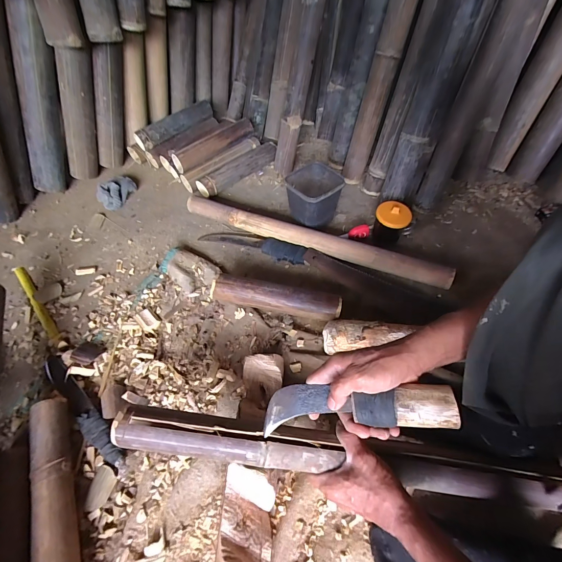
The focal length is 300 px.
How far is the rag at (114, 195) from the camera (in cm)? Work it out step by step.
Edge pixels: (96, 189), (137, 189)
Actual size ≈ 11.8 cm
Size in pixels = 137 - 96 = 41 px
Distance from the camera = focal length * actual size / size in pixels = 300 * 11.8 / 41 = 86.3 cm
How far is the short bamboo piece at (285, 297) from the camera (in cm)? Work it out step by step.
Edge pixels: (211, 286), (341, 310)
Actual size ≈ 27.8 cm
Size in pixels = sqrt((341 - 211)^2 + (310 - 286)^2) = 132 px
Distance from the camera = focal length * actual size / size in pixels = 300 * 27.8 / 132 = 63.2 cm
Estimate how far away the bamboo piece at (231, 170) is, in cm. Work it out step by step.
Edge pixels: (198, 191), (276, 148)
Actual size ≈ 26.5 cm
Size in pixels = sqrt((276 - 198)^2 + (191 - 148)^2) = 89 px
Distance from the camera = focal length * actual size / size in pixels = 300 * 26.5 / 89 = 89.3 cm
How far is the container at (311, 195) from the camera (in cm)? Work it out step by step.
Edge pixels: (315, 162), (314, 228)
Actual size ≈ 16.5 cm
Size in pixels = sqrt((315 - 314)^2 + (228 - 162)^2) = 66 px
Distance from the camera = focal length * actual size / size in pixels = 300 * 16.5 / 66 = 75.0 cm
